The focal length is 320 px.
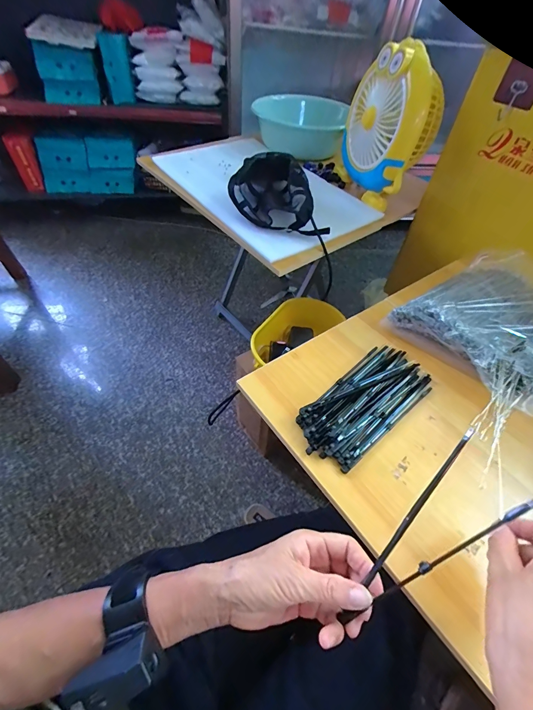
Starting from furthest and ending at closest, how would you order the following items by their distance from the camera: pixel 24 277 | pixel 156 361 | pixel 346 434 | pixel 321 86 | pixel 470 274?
1. pixel 321 86
2. pixel 24 277
3. pixel 156 361
4. pixel 470 274
5. pixel 346 434

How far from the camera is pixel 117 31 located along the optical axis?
3.897ft

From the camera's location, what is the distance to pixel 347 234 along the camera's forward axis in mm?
665

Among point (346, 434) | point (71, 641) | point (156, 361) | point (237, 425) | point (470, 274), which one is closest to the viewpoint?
point (71, 641)

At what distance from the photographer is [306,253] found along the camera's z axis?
61.5 centimetres

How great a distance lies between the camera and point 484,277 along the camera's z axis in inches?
19.57

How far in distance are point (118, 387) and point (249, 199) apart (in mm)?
681

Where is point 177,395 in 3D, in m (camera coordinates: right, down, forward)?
(-0.280, 0.127, 1.002)

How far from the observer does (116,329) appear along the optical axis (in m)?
1.15

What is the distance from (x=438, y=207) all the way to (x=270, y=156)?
383mm

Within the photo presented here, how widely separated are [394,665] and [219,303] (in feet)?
3.46

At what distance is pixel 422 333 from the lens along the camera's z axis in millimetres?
472

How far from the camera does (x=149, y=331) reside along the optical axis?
1161mm

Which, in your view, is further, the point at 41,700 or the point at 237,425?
the point at 237,425

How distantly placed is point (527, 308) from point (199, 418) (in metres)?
0.80

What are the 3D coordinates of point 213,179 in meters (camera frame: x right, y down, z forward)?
(-0.133, -0.442, 0.802)

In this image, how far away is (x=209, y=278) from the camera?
1.38 metres

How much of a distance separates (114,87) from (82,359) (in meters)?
1.12

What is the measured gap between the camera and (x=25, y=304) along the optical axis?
117.7cm

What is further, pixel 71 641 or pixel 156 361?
pixel 156 361

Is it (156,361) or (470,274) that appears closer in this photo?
(470,274)

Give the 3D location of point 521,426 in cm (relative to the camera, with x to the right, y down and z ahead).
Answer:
(31.9, 8.9, 40.0)

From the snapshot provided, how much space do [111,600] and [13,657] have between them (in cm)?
7.4
